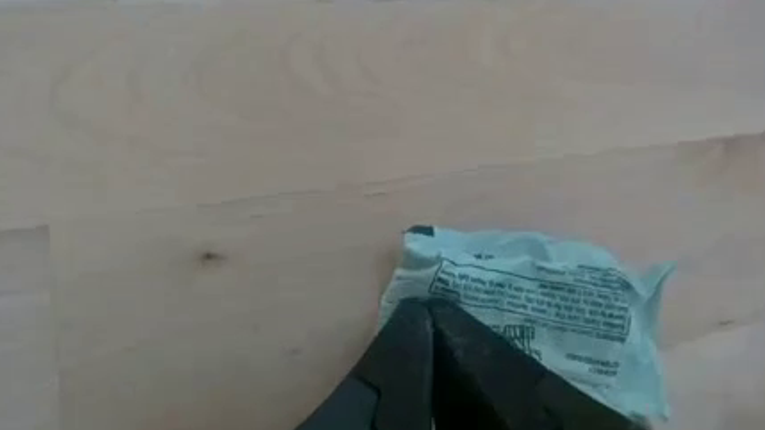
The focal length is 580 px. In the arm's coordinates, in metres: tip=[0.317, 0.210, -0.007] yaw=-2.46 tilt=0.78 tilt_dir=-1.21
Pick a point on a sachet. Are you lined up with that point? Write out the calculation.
Sachet: at (551, 309)
Spot straight below the gripper: (416, 320)
Error right in the picture ~ 0.027 m
Error up in the picture ~ 0.003 m
Picture right, in the arm's axes = (cos(yaw), sin(yaw)) = (cos(-2.46), sin(-2.46)) = (-0.777, -0.630)
Picture up, in the arm's axes = (-sin(yaw), cos(yaw)) = (0.630, -0.777)
Move = error right * picture right + error up * picture up = 0.027 * (-0.777, -0.630) + 0.003 * (0.630, -0.777) = (-0.019, -0.019) m
Target = tip + move = (0.317, 0.210) + (-0.019, -0.019) = (0.298, 0.191) m
Distance to move = sqrt((-0.019)**2 + (-0.019)**2) = 0.027 m
Lined up (within 0.02 m)? 0.027 >= 0.02, so no
